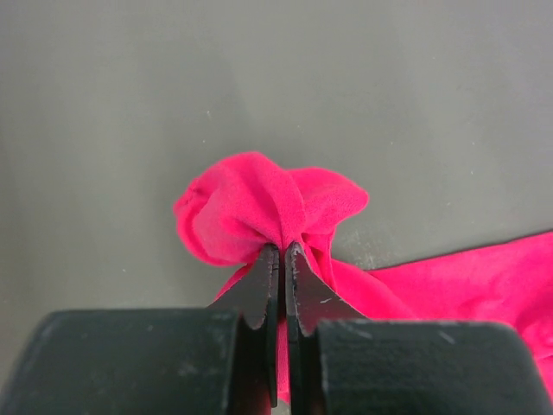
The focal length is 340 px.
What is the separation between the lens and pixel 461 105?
1.022 ft

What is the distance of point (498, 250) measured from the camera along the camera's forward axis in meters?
0.30

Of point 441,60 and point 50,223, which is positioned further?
point 441,60

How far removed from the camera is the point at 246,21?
288mm

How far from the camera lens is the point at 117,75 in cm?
26.8

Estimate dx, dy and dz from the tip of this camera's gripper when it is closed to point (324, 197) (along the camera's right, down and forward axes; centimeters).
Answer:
(1.9, -2.4, 0.8)

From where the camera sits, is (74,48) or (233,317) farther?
(74,48)

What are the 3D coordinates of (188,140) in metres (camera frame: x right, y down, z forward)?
(-0.074, -0.054, 0.271)

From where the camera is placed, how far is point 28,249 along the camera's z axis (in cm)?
24.6

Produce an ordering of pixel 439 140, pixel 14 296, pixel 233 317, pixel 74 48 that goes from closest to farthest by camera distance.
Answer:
1. pixel 233 317
2. pixel 14 296
3. pixel 74 48
4. pixel 439 140

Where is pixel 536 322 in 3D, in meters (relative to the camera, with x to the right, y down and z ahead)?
(0.228, 0.102, 0.298)

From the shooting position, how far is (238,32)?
11.25 inches

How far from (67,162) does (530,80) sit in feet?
1.38

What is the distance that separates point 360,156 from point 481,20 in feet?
0.62

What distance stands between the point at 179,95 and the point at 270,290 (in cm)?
22.8

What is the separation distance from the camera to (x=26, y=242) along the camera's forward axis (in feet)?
0.81

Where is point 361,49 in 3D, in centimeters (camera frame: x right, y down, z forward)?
(7.3, -14.2, 30.1)

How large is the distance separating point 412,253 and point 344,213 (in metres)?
0.16

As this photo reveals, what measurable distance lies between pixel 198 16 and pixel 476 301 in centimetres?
34.0

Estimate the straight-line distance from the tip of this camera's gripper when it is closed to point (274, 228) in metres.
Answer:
0.02

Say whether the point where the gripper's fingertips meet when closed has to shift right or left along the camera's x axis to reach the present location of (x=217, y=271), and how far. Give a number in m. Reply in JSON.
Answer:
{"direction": "left", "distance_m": 0.051}

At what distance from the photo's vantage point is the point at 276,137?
0.925 feet

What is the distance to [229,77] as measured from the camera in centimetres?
28.1

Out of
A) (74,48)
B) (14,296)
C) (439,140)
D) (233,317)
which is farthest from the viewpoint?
(439,140)

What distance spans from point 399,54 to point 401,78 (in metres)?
0.02

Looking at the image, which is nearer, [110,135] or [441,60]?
[110,135]

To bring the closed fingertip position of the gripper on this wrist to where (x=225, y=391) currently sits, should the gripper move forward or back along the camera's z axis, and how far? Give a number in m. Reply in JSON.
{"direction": "back", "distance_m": 0.115}
